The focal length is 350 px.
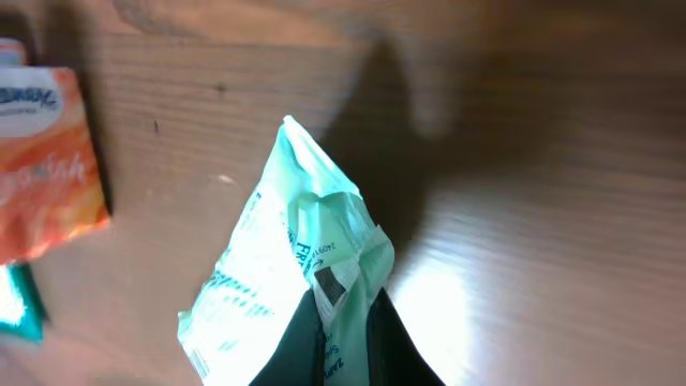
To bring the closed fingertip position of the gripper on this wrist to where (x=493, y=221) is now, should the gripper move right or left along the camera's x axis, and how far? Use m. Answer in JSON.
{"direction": "right", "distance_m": 0.050}

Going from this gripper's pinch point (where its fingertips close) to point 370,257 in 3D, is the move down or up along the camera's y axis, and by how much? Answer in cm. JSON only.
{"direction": "up", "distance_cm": 1.8}

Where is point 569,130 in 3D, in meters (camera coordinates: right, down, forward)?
(0.065, -0.017, 0.097)

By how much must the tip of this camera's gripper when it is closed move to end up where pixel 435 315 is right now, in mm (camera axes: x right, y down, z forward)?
(36, 11, 34)

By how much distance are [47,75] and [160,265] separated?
0.308 feet

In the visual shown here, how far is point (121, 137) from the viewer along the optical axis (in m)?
0.154

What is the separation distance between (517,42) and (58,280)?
261mm

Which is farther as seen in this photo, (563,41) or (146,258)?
(146,258)

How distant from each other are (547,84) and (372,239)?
0.212 ft

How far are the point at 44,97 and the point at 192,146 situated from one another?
0.060m

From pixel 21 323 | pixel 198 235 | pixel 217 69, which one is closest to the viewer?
pixel 217 69

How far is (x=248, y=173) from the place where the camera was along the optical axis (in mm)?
137

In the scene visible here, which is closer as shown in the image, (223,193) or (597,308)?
(597,308)

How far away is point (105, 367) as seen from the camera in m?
0.217

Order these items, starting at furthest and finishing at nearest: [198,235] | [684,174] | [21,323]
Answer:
[21,323], [198,235], [684,174]

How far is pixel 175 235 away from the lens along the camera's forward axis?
6.35 inches

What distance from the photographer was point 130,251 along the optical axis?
175 millimetres

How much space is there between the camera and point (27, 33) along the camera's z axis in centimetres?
15.4

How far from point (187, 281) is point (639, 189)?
0.179 m

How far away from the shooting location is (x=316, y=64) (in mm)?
115

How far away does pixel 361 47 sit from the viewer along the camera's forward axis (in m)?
0.109

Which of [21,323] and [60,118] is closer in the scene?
[60,118]

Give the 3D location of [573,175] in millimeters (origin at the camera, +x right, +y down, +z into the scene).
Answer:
(68, -5, 100)

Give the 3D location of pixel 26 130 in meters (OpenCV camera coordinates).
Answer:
(-0.120, -0.023, 0.131)

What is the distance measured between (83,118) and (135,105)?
29mm

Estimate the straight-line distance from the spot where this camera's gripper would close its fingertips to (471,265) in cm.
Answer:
5.2

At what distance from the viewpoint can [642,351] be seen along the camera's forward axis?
0.108 metres
